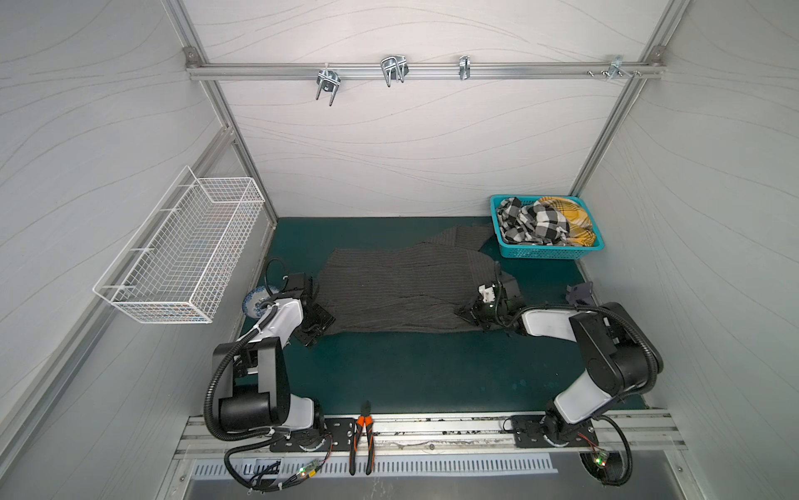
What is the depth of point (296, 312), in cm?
62.7
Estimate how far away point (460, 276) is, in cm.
106.4
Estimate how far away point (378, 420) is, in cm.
78.3
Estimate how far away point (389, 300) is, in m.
0.976
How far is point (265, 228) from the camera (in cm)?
124.0
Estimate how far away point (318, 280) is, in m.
1.037
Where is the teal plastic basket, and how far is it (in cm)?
(511, 250), 105.7 cm
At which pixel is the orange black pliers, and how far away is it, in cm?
(365, 420), 76.3 cm
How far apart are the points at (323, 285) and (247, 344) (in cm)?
56.7
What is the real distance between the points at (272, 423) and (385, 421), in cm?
41.4
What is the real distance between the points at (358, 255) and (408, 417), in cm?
55.1
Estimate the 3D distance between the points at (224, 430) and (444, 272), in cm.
76.4
